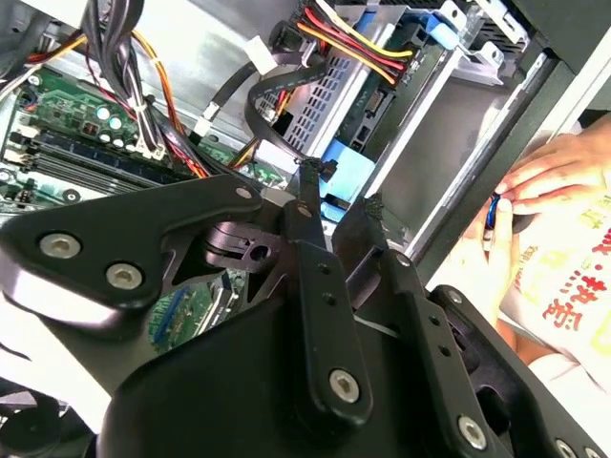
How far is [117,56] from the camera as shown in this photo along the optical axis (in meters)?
0.20

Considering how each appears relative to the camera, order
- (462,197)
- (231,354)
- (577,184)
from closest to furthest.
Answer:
(231,354), (462,197), (577,184)

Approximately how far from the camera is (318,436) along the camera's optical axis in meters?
0.06

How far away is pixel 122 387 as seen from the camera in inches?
2.22

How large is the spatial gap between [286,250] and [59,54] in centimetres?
22.1

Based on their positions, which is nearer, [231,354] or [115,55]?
[231,354]

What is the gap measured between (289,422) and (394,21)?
186mm

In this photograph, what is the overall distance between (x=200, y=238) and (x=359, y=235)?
0.06 metres

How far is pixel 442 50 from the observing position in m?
0.19

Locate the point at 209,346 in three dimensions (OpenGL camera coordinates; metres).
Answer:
(-0.017, -0.021, -0.067)

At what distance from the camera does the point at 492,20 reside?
0.580 feet

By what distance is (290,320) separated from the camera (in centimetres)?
7.9

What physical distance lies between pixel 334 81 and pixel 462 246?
323mm

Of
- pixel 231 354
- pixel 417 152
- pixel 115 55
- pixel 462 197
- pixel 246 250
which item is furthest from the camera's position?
pixel 417 152

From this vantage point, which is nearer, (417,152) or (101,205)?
(101,205)

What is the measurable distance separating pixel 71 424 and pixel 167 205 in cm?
28.7

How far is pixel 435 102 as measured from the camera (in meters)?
0.27

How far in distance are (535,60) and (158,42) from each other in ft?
0.80

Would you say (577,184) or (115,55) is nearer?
(115,55)

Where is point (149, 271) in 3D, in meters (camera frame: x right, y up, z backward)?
(-0.029, -0.008, -0.070)

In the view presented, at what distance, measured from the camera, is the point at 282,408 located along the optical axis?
0.06 m

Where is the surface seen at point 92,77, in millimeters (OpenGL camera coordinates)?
(-147, 104, -261)

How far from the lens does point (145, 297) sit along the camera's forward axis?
0.07 metres
